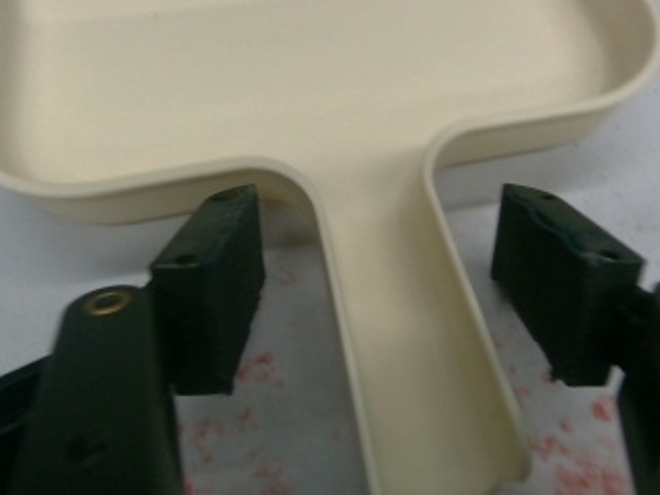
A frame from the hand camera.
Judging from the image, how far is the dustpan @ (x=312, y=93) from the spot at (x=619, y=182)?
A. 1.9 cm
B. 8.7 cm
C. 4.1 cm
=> B.
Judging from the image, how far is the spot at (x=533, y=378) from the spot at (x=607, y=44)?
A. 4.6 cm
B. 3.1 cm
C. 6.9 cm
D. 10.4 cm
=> D.
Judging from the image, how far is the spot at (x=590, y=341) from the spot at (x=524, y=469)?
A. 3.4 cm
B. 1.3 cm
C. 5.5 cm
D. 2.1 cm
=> A.
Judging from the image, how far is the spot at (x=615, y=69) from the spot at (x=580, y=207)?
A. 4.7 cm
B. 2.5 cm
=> A.
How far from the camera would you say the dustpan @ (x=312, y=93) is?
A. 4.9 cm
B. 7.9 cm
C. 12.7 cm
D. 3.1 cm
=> C.
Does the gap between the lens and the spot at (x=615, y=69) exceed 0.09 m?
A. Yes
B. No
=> A.
